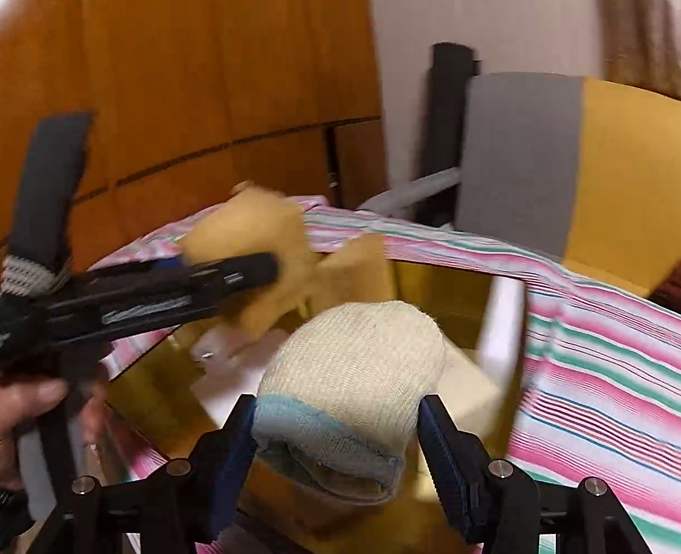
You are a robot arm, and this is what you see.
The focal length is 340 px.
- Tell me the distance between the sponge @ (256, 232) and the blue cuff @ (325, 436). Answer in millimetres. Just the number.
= 129
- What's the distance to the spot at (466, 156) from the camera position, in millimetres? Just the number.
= 976
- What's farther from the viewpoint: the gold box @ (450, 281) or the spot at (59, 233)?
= gold box @ (450, 281)
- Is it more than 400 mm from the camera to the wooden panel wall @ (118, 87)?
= yes
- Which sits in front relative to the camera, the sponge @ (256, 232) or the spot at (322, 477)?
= spot at (322, 477)
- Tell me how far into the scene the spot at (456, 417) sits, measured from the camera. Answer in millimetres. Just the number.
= 158
